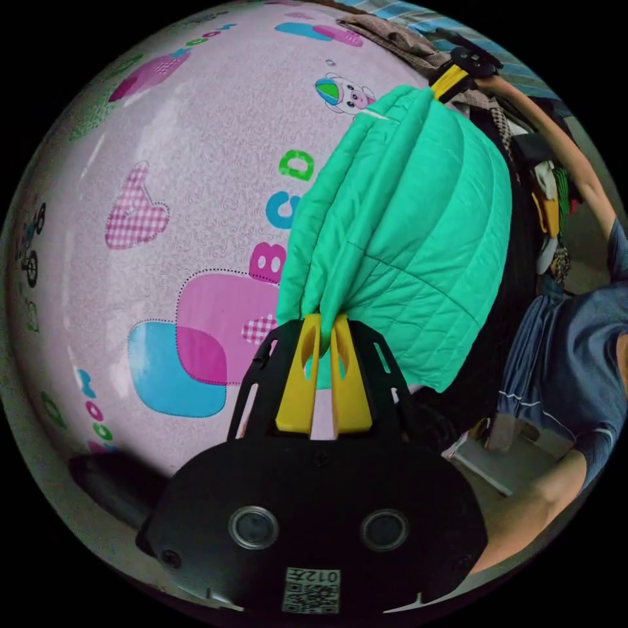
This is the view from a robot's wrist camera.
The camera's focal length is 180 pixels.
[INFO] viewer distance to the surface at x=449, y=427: 236 millimetres
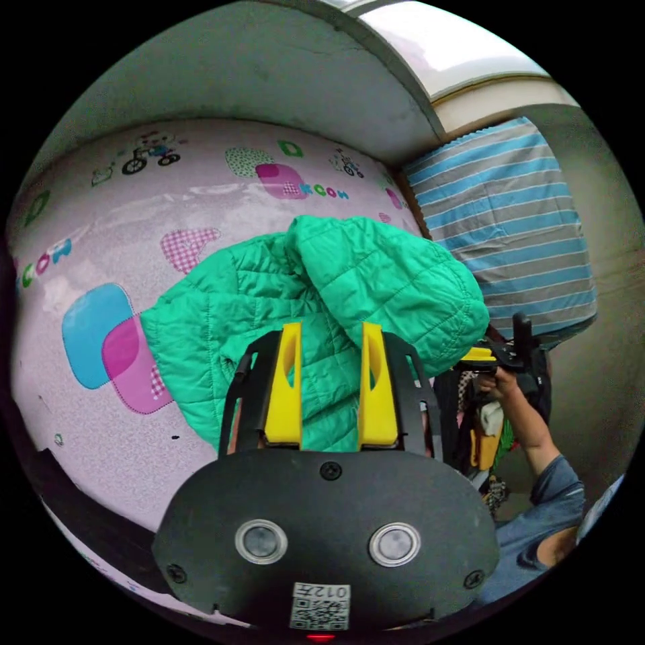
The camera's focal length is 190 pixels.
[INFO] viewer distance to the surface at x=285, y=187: 319 millimetres
